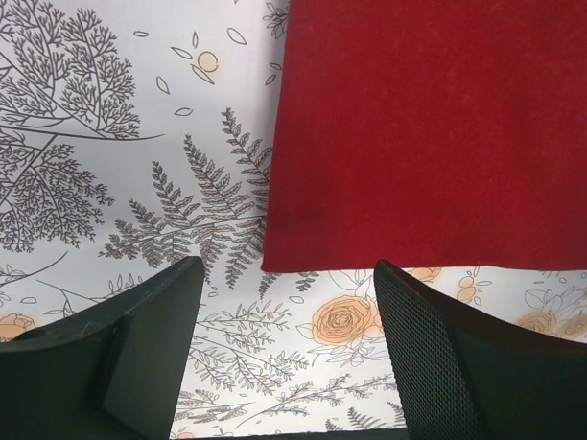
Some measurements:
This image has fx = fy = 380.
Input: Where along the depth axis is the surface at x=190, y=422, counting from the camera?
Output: 245 millimetres
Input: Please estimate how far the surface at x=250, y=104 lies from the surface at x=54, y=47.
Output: 71 millimetres
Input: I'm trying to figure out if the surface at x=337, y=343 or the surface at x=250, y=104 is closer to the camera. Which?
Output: the surface at x=250, y=104
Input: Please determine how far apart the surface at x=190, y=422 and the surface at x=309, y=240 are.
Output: 159 millimetres
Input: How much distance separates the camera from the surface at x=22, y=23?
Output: 123 millimetres
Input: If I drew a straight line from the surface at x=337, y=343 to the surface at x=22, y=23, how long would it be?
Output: 216 millimetres
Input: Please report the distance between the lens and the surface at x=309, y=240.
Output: 181 millimetres
